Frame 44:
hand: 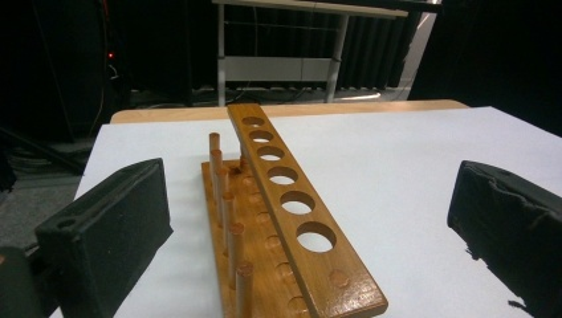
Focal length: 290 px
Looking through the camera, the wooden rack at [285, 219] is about 17.2 centimeters away.
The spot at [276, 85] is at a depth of 237.4 centimeters.
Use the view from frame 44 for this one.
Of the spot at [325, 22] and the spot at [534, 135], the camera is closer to the spot at [534, 135].
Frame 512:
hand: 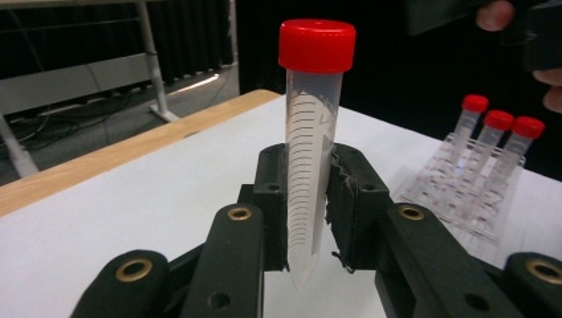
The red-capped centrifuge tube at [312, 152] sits 8.1 centimeters from the camera.
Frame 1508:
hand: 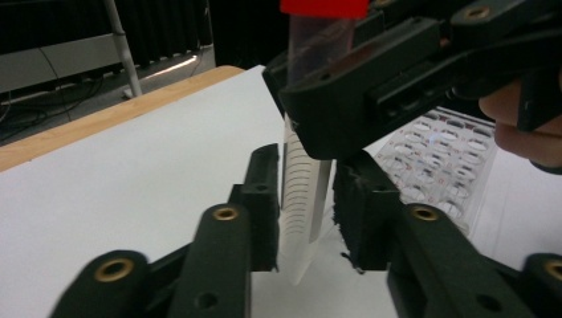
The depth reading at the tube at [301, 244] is 12.0 centimeters.
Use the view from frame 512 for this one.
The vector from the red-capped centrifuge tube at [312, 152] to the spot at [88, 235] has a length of 31.0 centimeters.
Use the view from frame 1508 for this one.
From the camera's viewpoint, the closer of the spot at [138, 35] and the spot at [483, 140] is the spot at [483, 140].
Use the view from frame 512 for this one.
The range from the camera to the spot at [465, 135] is 31.9 centimeters.
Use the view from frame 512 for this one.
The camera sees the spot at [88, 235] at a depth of 29.6 centimeters.
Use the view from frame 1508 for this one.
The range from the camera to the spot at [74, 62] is 147.1 centimeters.
